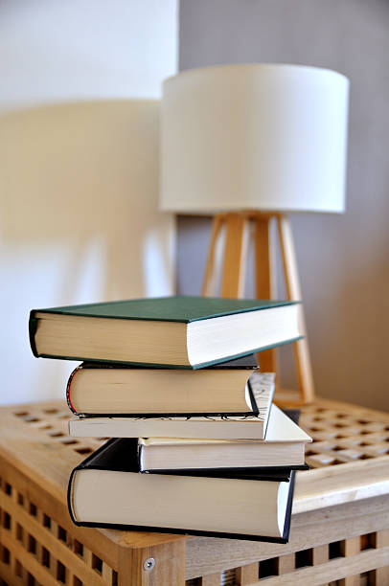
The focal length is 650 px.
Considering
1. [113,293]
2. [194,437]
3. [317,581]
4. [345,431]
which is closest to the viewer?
[194,437]

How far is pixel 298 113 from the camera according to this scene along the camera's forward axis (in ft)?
3.31

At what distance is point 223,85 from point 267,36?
374 mm

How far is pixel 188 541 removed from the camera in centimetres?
63

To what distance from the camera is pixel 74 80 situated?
1144 mm

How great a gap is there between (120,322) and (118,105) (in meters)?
0.68

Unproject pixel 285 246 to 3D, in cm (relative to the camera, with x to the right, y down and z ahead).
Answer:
(16, -8, 117)

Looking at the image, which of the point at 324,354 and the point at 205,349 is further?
the point at 324,354

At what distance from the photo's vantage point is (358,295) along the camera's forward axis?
4.53ft

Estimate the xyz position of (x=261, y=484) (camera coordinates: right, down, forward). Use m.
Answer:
(0.06, 0.18, 0.60)

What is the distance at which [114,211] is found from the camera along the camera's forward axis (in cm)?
120

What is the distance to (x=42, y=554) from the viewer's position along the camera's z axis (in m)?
0.78

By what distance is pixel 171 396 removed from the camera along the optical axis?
615mm

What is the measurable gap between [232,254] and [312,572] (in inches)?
22.7

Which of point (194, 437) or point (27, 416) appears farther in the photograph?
point (27, 416)

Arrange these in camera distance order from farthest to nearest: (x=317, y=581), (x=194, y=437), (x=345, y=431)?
1. (x=345, y=431)
2. (x=317, y=581)
3. (x=194, y=437)

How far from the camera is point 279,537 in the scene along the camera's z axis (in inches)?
23.4

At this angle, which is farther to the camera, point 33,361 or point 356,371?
point 356,371

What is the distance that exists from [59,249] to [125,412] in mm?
590

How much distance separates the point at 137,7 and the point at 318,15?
390mm

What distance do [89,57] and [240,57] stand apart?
1.01 feet

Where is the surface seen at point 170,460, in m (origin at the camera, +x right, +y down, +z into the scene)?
(-0.02, 0.15, 0.60)

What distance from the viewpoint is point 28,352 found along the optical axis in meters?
1.12
